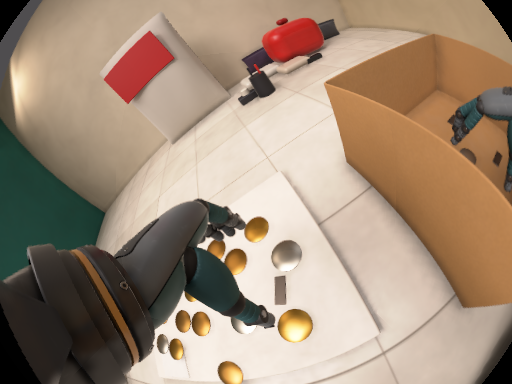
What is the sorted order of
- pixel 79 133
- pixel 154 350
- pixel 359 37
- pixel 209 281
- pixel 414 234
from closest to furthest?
pixel 209 281
pixel 414 234
pixel 154 350
pixel 359 37
pixel 79 133

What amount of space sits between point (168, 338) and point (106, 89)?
6.000 feet

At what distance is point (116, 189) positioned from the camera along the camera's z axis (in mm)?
1654

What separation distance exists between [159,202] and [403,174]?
98.7 cm

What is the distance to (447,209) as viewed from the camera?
0.421ft

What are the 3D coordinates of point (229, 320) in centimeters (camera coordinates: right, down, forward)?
(-5.9, 28.4, 32.1)

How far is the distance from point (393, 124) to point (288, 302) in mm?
338

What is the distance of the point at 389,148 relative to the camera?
204 millimetres

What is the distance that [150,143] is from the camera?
150.1 centimetres

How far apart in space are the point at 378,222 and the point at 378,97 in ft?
0.921

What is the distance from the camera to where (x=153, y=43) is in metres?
0.694

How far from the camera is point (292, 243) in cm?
35.4

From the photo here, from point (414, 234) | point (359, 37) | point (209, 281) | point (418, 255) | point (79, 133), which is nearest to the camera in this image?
point (209, 281)

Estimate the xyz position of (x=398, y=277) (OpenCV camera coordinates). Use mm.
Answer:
(251, 150, 218)

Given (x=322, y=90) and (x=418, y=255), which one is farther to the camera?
(x=322, y=90)

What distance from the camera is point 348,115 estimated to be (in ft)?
0.849

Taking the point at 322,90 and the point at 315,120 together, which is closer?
the point at 315,120

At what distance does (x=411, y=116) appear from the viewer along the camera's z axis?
0.349 metres

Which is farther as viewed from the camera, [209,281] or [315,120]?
[315,120]

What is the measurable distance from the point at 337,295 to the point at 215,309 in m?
0.254

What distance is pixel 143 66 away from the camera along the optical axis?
30.27 inches

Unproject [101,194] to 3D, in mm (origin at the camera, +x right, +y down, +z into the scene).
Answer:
(-1885, 31, 1607)

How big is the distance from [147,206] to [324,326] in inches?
41.33
